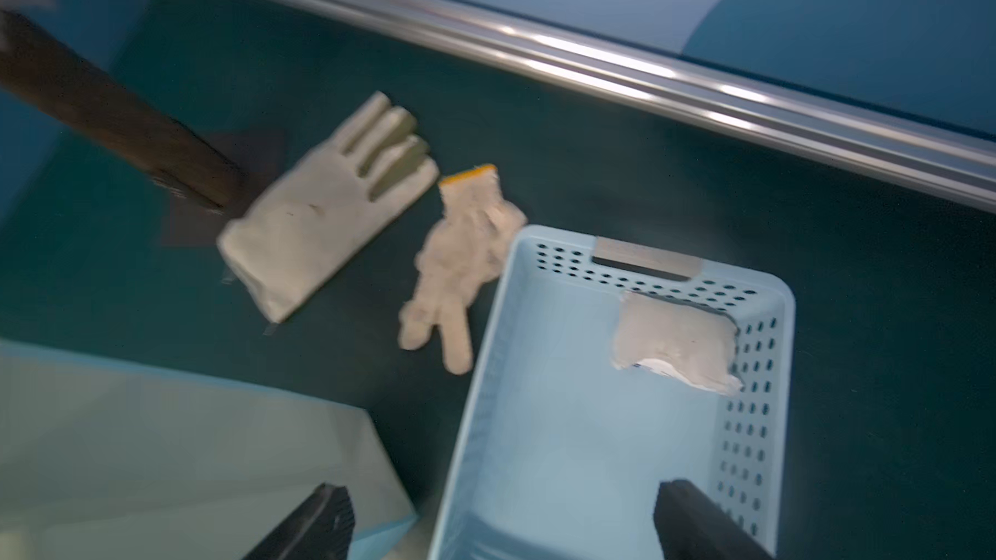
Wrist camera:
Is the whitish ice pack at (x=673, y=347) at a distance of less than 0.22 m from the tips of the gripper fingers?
Nope

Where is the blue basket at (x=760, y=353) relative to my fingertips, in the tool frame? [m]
In the gripper's own frame, the offset from the fingertips to the blue basket at (x=760, y=353) is 0.207 m to the right, 0.081 m down and 0.183 m forward.

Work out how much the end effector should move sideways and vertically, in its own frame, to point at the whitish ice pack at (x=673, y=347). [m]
It's 0.152 m to the right and 0.094 m down in the gripper's frame.

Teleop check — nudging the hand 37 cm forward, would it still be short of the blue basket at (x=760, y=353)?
Nope

